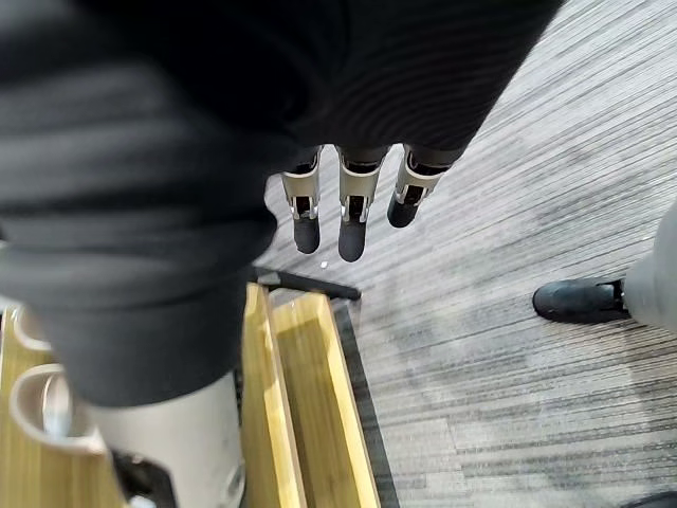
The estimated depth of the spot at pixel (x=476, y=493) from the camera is 21 inches.
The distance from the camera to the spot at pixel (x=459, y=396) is 23 inches.
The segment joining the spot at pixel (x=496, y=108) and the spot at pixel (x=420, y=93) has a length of 27 inches.
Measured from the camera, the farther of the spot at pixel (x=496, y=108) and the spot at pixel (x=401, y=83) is the spot at pixel (x=496, y=108).
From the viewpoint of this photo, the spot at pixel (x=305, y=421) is 24 inches away.
